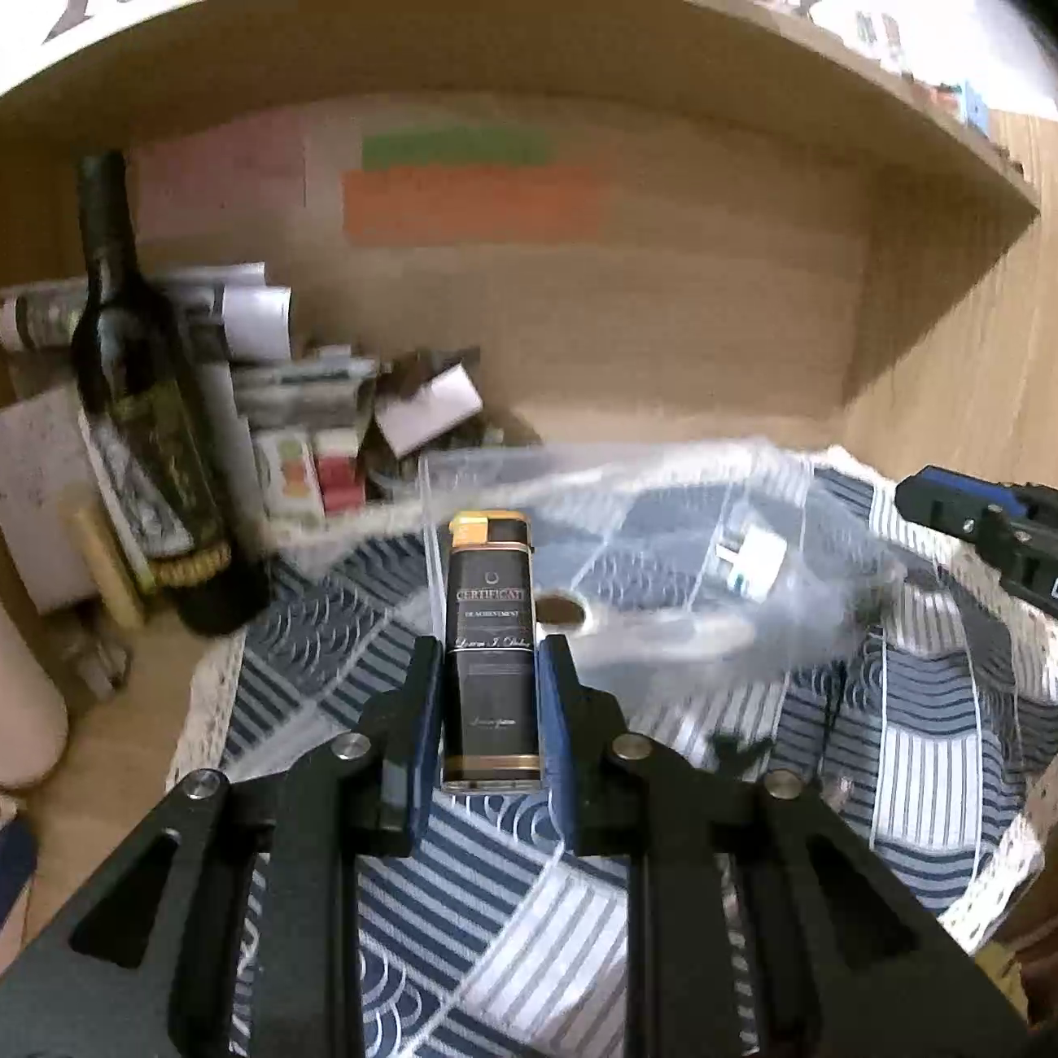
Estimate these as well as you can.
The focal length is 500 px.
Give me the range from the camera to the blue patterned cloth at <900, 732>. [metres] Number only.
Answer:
0.200
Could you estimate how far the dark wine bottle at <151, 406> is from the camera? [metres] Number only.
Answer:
0.196
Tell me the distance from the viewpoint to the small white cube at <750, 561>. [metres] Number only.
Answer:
0.287
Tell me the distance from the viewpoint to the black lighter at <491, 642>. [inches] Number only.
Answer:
4.8
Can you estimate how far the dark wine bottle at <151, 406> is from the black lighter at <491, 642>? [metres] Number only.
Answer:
0.200
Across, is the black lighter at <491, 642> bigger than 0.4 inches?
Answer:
Yep.
